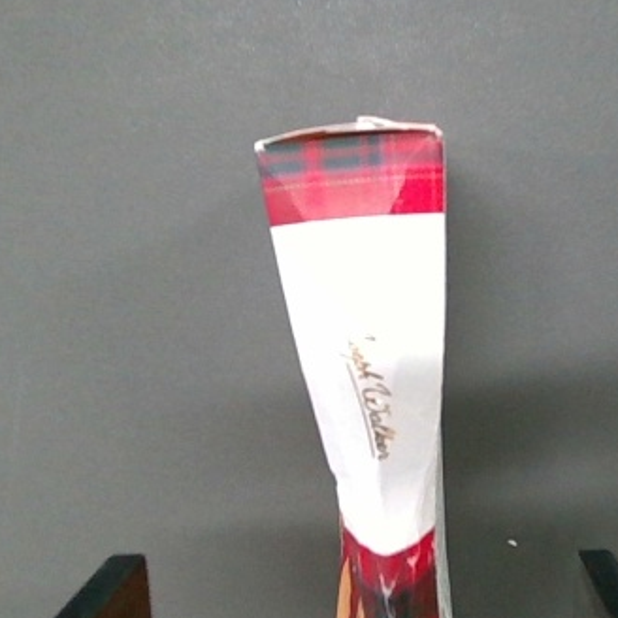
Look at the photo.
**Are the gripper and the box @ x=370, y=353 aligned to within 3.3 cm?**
no

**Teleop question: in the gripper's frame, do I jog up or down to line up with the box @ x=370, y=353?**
up

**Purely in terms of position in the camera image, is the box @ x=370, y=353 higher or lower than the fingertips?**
higher

